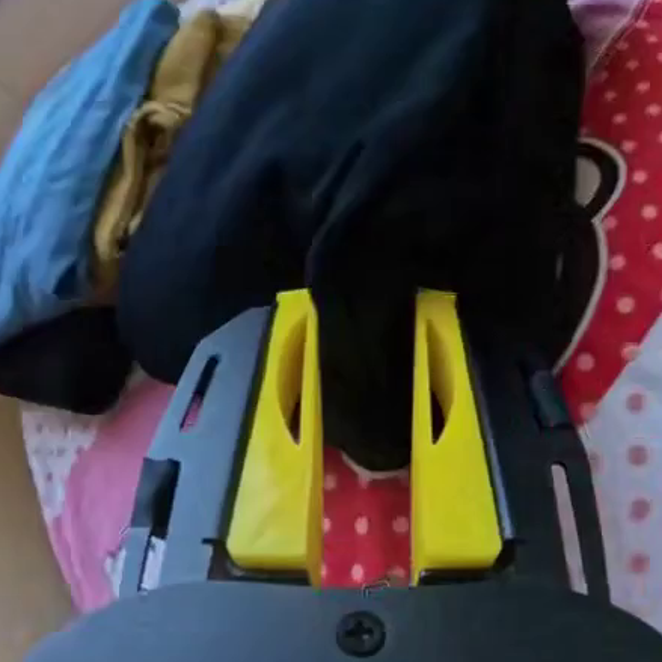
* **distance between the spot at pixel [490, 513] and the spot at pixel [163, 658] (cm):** 5.4
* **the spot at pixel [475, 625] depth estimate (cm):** 4.5
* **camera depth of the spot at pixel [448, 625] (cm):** 4.6
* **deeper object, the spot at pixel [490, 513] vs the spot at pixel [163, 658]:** spot at pixel [490, 513]
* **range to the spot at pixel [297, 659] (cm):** 4.4
